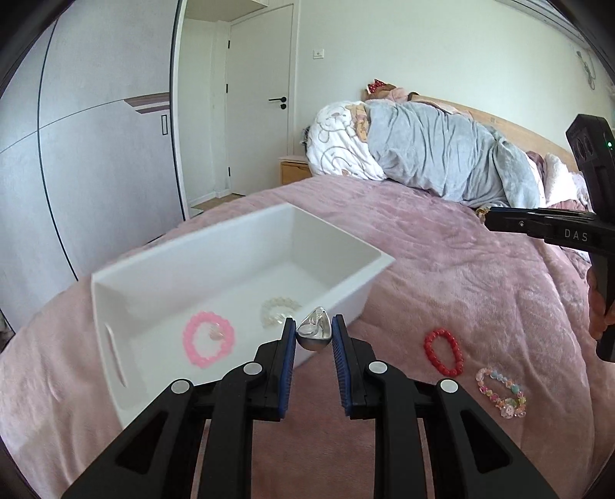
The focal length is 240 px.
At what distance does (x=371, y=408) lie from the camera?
0.06 metres

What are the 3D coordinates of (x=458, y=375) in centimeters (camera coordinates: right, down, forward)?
(19.1, 14.4, 23.5)

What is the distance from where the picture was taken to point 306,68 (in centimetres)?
144.2

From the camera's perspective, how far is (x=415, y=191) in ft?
3.11

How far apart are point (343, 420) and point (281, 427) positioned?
2.45 inches

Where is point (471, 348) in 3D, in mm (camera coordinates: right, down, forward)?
(234, 123, 266)

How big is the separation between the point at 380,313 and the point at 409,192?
30.81 inches

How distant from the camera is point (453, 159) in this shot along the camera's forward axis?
808mm

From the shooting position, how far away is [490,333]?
28.3 cm

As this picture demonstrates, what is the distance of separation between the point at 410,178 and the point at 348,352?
1.04 metres

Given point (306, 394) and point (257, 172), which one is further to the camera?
point (257, 172)

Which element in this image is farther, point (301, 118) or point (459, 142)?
point (301, 118)

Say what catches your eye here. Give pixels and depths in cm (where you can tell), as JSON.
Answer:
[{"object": "grey duvet", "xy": [442, 154], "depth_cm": 82.2}, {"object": "pastel bead bracelet", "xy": [501, 392]}, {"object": "silver teardrop charm", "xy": [315, 333], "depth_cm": 11.6}, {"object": "pink bead bracelet", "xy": [208, 339]}, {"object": "red bead bracelet", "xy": [443, 351]}, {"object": "clear bead bracelet", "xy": [279, 309]}]

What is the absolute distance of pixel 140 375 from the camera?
201 mm

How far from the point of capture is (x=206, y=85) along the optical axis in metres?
1.71

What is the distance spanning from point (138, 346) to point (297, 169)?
59.42 inches

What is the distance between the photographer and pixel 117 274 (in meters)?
0.20

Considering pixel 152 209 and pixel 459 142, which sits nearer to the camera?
pixel 459 142
